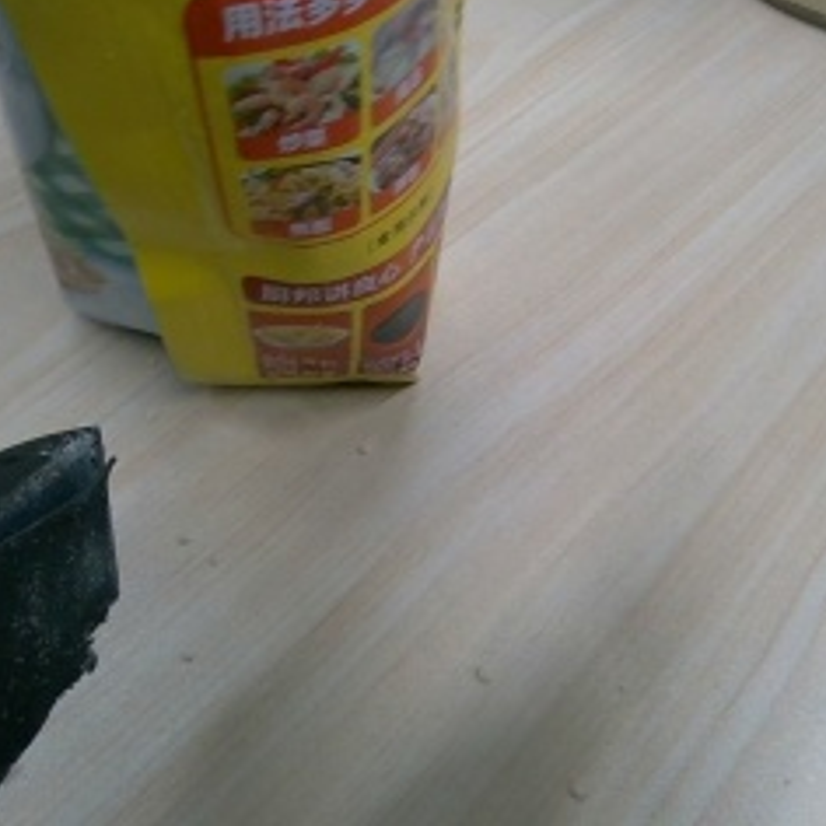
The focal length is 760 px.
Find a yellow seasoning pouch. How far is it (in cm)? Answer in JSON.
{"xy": [229, 113], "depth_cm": 8.2}
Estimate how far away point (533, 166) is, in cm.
20.2
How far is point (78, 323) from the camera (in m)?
0.162
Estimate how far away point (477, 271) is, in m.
0.180
